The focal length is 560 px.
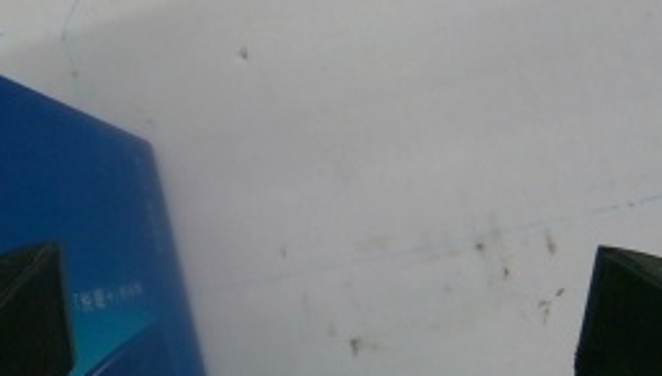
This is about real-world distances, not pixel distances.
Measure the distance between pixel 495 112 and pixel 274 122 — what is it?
0.350 ft

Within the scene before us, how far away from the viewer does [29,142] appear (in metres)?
0.166

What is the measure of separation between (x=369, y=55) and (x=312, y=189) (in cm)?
7.2

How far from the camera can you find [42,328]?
78 mm

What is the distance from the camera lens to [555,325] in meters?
0.273

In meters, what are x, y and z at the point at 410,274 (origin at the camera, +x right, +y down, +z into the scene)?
(0.038, 0.042, 0.277)

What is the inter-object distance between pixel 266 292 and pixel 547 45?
0.588 ft

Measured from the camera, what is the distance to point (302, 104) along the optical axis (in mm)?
284

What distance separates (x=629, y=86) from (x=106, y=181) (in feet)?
0.784

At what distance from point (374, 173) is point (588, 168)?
9.8cm

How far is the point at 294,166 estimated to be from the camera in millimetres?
282

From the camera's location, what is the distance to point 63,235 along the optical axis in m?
0.172

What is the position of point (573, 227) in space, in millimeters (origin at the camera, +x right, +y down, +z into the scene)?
(112, 19, 275)

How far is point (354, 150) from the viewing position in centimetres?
28.1

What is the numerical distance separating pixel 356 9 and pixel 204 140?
0.100m

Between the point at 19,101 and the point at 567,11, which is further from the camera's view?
the point at 567,11

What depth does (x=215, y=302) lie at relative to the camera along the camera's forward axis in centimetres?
27.9

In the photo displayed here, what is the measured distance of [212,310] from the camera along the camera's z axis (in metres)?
0.278

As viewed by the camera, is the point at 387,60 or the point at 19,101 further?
the point at 387,60

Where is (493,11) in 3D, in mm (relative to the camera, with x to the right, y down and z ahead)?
(76, -84, 283)

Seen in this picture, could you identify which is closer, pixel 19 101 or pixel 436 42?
pixel 19 101
